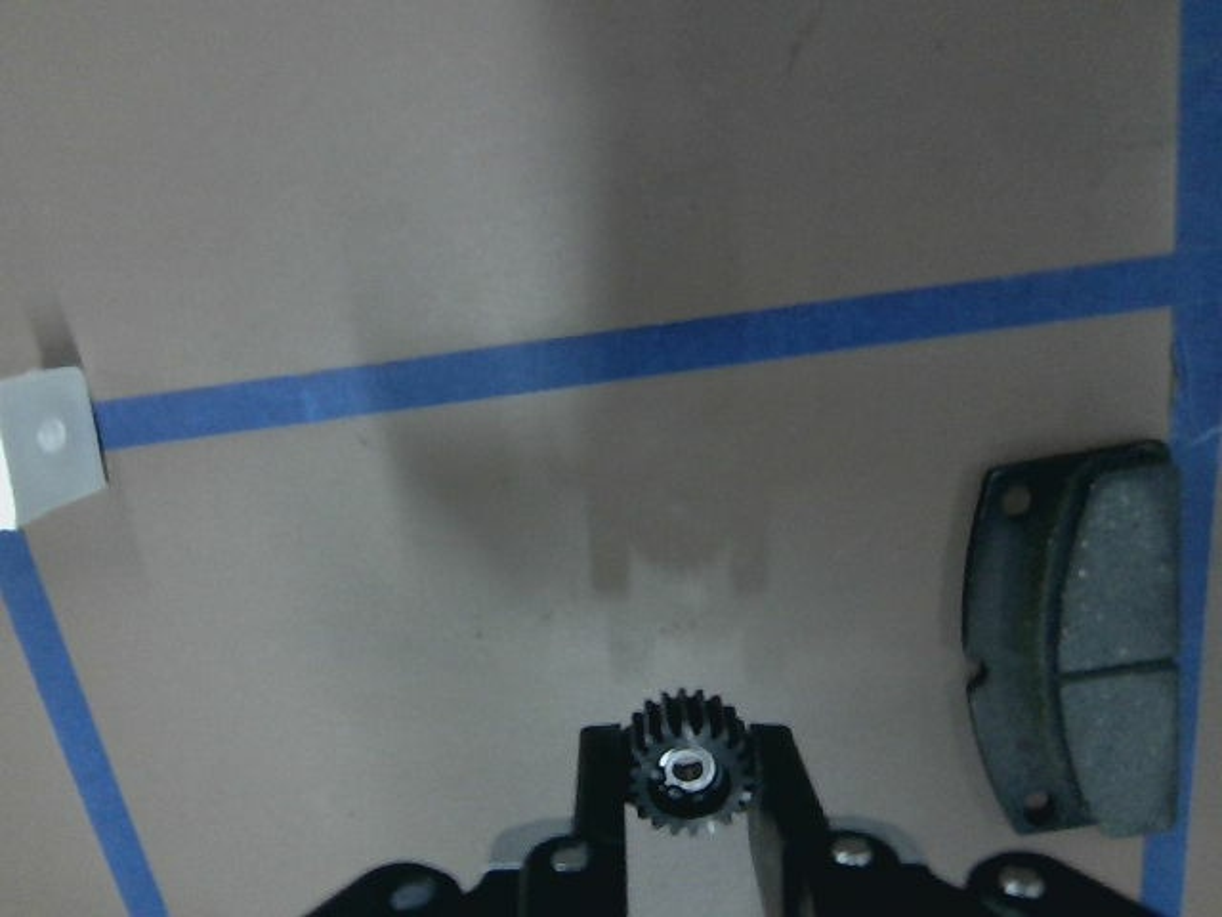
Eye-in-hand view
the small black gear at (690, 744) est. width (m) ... 0.02
